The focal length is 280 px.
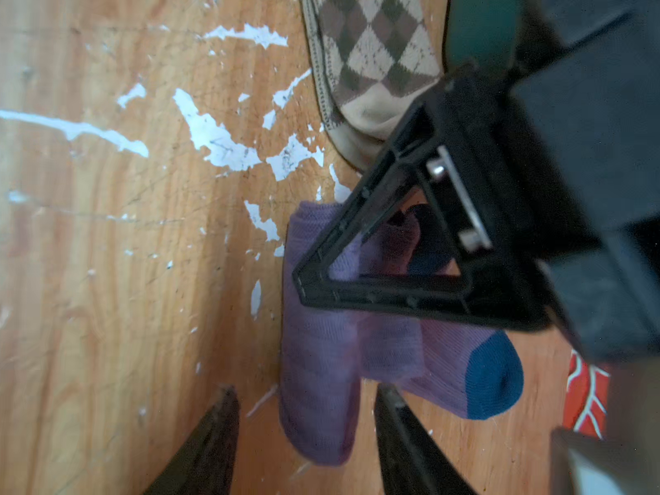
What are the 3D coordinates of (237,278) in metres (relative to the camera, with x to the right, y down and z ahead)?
(-0.041, 0.013, 0.119)

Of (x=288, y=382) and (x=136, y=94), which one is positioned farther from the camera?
(x=288, y=382)

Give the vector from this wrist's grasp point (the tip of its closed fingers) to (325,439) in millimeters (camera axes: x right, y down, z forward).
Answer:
(6, 24, 18)

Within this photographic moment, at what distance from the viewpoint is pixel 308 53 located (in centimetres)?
13.0

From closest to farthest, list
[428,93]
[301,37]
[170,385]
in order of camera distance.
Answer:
[428,93], [170,385], [301,37]

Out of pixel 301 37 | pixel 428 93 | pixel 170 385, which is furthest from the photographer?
pixel 301 37

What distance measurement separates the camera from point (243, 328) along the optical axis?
123 millimetres

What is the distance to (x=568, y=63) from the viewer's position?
0.156ft

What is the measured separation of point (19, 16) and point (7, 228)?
5.7 centimetres

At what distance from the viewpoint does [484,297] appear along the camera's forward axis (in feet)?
0.25

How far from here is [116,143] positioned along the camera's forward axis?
87mm

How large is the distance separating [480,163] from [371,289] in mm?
48

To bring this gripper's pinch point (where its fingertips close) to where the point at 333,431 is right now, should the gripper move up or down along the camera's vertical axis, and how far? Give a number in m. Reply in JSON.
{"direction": "down", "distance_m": 0.022}

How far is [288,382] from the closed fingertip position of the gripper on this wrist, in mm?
30

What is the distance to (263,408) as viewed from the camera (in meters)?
0.13

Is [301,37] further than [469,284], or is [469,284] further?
[301,37]

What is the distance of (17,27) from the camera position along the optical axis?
7.0 centimetres

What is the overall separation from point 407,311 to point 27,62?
0.13 metres

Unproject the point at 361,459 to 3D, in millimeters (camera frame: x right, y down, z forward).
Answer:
(19, 127, 183)

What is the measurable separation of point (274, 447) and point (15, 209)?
0.14 meters

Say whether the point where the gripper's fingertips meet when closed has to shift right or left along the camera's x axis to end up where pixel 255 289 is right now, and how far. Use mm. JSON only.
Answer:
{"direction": "left", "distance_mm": 26}

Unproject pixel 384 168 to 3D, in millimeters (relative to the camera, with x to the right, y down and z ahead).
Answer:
(17, -24, 89)

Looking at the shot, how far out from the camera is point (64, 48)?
77 millimetres

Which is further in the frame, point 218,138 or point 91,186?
point 218,138

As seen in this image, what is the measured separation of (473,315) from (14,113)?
138mm

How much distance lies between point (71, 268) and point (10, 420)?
4.5cm

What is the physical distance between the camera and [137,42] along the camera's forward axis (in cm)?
8.8
